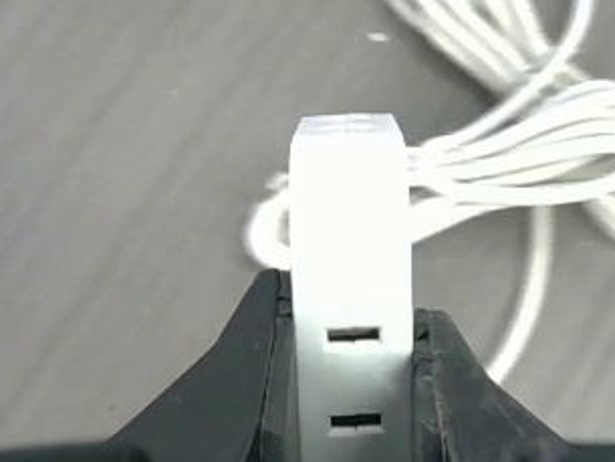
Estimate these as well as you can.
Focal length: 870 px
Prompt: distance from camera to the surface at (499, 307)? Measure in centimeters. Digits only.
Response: 38.5

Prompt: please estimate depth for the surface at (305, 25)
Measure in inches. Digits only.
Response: 16.0

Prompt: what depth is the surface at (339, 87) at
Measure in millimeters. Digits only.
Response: 401

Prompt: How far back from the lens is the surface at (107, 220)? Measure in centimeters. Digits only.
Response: 38.8

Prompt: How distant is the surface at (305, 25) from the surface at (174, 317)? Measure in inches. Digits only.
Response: 5.7

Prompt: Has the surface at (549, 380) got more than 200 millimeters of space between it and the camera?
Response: yes

